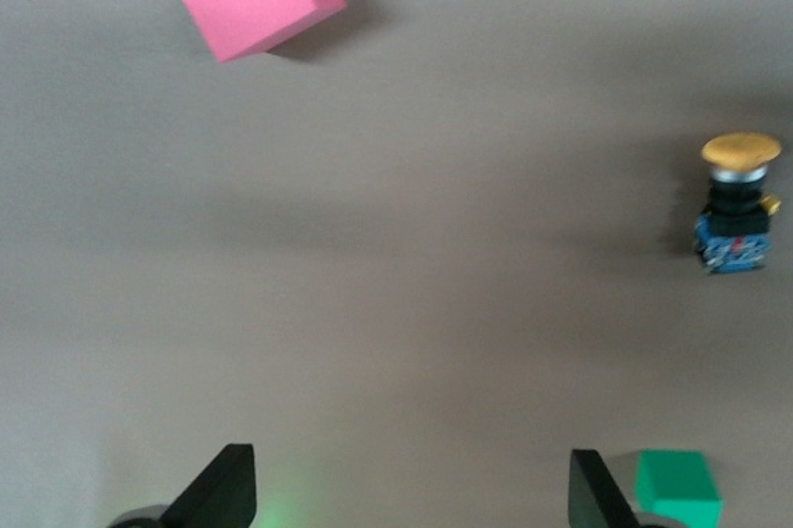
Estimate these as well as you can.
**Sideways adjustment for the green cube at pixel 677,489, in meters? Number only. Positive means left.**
-0.187

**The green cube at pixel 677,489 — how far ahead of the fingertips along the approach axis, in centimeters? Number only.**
23.3

